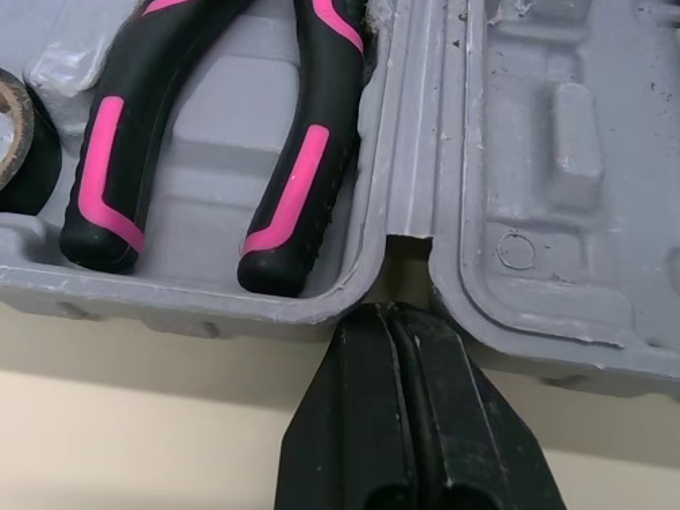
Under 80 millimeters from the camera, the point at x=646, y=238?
No
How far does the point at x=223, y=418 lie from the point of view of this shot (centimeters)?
9.7 centimeters
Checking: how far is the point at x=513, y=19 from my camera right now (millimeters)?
132 millimeters
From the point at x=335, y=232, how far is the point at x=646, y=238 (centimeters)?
6.4 centimeters
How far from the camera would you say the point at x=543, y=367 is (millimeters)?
84 millimeters
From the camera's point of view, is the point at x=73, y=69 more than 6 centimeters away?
Yes
